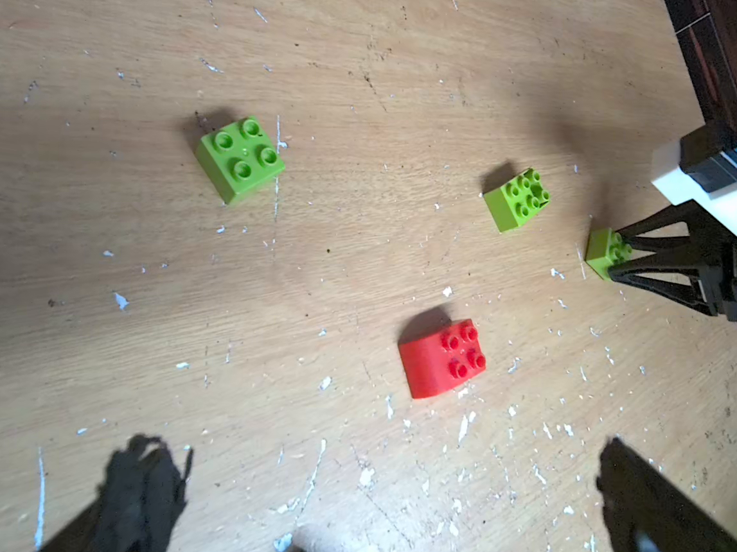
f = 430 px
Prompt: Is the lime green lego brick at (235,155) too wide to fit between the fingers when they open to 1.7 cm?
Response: Yes

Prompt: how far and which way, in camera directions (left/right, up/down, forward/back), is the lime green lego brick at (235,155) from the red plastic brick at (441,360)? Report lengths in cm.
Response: 11.0 to the left / 10.9 up / 3.6 back

